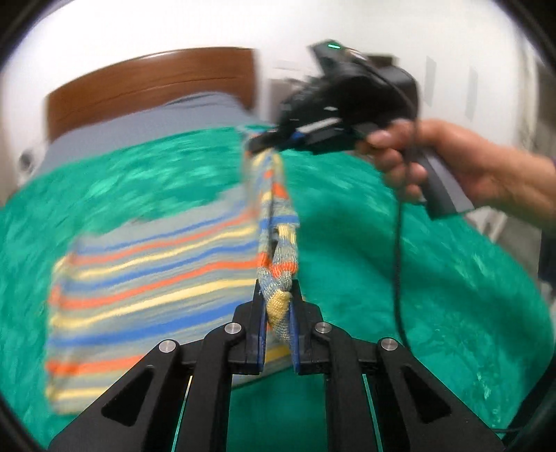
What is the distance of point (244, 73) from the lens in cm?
133.6

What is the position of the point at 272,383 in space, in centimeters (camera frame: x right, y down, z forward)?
(-0.3, 10.4, 11.8)

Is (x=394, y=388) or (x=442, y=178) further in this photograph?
(x=442, y=178)

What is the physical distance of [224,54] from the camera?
1.20 meters

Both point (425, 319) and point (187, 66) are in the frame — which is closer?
point (425, 319)

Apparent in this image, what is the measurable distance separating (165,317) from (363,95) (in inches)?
9.37

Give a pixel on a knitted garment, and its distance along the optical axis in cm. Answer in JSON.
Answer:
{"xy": [156, 278], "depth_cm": 18.3}

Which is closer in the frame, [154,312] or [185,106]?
[154,312]

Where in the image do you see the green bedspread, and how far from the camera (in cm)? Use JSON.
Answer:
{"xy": [434, 296], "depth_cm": 17.7}

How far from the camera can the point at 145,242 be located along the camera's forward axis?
0.23 m

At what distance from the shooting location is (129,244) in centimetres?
22.1

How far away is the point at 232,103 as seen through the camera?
4.072 feet

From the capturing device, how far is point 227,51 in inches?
46.98

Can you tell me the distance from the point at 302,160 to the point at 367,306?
1.203 feet

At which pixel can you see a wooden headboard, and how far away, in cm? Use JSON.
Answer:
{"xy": [149, 80], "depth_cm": 103.9}

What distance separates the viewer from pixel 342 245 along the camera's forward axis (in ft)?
0.78

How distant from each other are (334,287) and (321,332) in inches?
4.68

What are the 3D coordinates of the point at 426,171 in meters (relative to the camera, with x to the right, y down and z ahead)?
(0.104, -0.040, 0.117)

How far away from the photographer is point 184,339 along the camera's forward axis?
0.14m

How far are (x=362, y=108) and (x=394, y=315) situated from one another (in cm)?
17.9
